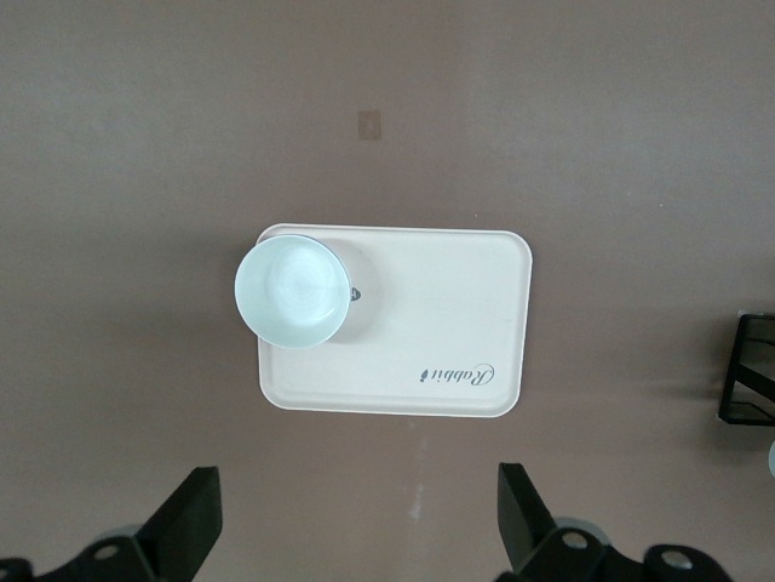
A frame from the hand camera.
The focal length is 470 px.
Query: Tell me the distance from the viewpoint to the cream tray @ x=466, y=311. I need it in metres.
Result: Depth: 0.536 m.
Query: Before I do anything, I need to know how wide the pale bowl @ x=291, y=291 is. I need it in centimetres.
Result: 11.7 cm or so.
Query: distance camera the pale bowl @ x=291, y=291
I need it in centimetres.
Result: Close to 52.2 cm.
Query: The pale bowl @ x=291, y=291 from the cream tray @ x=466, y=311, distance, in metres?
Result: That's roughly 0.199 m.
